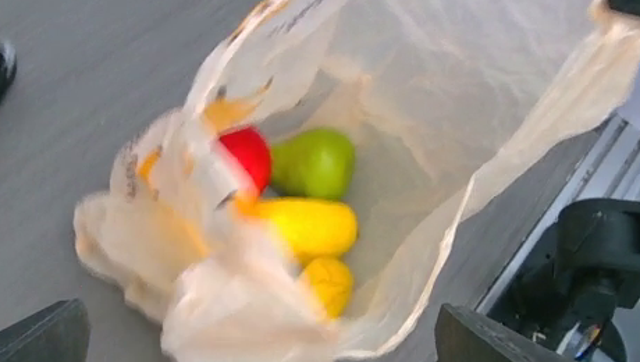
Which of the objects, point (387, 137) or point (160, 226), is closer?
point (160, 226)

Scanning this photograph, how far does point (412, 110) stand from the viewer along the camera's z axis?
50.0cm

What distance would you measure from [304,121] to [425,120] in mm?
118

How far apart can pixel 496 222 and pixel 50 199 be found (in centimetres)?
44.0

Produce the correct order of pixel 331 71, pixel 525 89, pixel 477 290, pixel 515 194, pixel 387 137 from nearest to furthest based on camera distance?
pixel 525 89 → pixel 331 71 → pixel 387 137 → pixel 477 290 → pixel 515 194

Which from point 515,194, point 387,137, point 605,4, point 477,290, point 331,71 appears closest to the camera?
point 605,4

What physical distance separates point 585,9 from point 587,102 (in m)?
0.07

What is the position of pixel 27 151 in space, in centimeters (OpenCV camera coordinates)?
(-26.5, -2.7, 52.8)

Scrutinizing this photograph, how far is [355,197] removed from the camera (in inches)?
22.47

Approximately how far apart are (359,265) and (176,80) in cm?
26.7

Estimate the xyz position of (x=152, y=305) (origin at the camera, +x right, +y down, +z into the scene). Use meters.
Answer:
(-0.135, 0.100, 0.467)

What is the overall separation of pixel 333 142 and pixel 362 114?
35mm

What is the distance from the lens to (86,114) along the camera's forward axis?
22.29 inches

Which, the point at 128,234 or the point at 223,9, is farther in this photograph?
the point at 223,9

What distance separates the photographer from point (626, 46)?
29.3cm

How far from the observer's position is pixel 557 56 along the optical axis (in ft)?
1.27

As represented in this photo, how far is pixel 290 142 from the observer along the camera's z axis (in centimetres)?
56.0

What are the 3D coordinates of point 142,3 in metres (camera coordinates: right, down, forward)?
(-0.193, -0.191, 0.657)

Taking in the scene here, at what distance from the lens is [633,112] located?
77.3 centimetres

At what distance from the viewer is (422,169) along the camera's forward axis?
1.741ft

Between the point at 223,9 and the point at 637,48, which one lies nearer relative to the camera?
the point at 637,48

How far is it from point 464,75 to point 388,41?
0.195 feet

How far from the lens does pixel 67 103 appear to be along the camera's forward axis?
0.57 m
